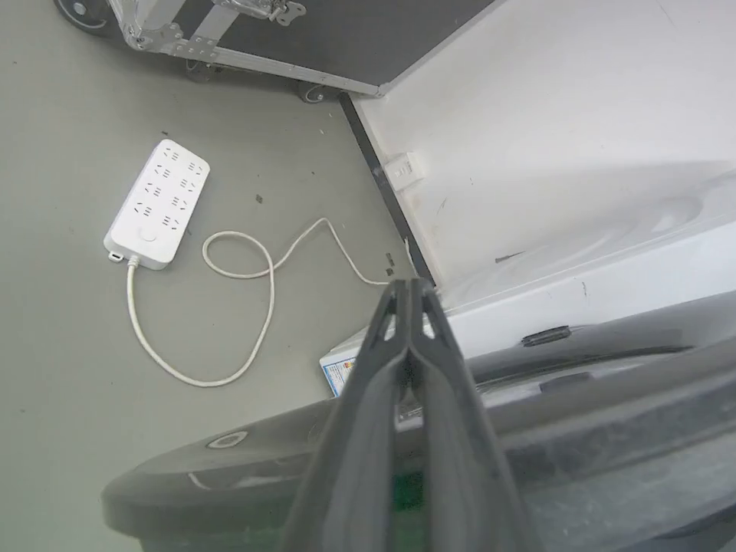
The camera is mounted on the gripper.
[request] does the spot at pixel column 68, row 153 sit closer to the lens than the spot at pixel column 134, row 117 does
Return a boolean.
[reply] True
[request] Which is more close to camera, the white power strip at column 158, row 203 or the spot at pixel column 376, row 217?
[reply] The white power strip at column 158, row 203
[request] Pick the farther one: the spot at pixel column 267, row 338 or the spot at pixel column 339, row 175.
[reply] The spot at pixel column 339, row 175
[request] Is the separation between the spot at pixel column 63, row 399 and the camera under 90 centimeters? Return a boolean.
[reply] True
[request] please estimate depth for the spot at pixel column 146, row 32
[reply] 65.2 centimeters
